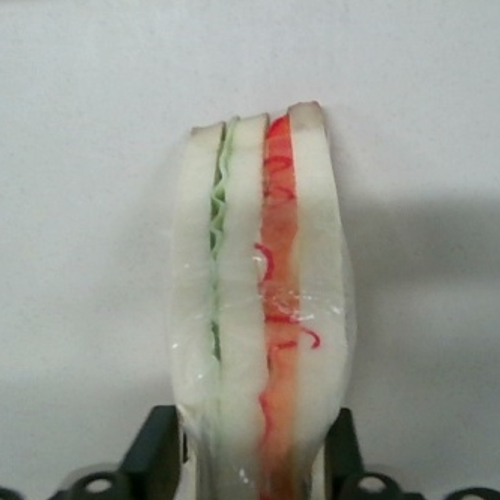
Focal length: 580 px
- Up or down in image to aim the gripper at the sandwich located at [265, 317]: up
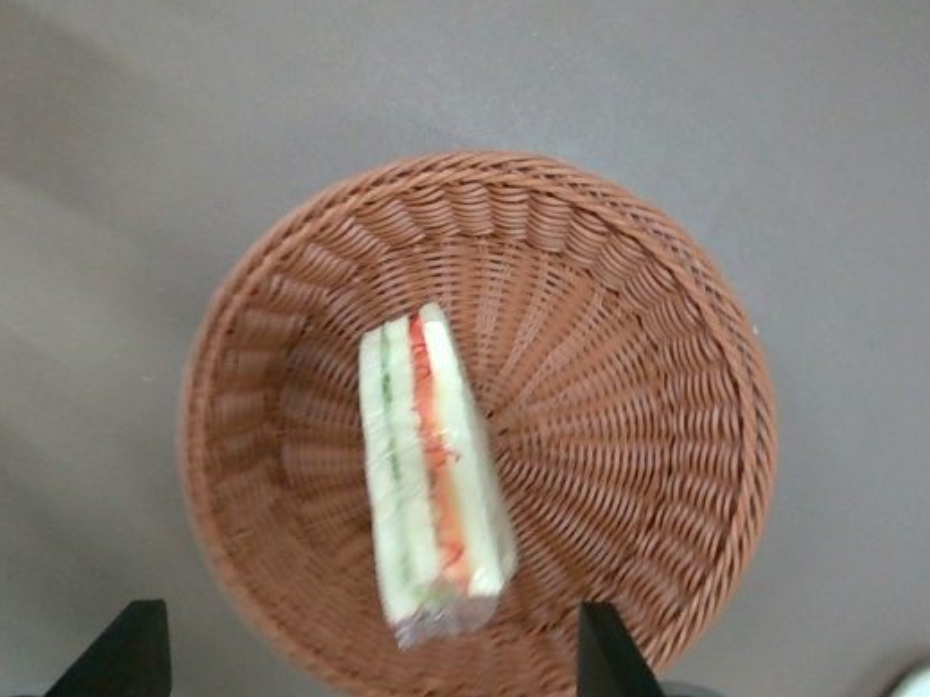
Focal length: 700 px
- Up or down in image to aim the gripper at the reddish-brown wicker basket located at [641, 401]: up
